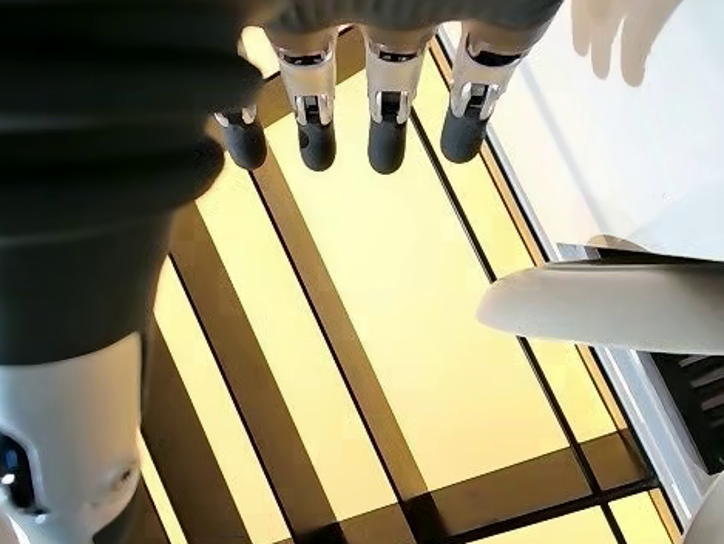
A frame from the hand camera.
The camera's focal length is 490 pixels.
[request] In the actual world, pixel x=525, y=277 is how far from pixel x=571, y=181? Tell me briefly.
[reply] They're about 105mm apart.
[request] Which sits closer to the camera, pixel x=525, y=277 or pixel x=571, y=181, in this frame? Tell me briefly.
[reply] It's pixel x=525, y=277.
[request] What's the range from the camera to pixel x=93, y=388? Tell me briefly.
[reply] 58mm or so.
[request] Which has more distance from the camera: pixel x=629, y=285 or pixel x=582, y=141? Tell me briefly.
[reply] Pixel x=582, y=141 is deeper.
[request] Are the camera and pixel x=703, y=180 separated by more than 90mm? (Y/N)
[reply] Y
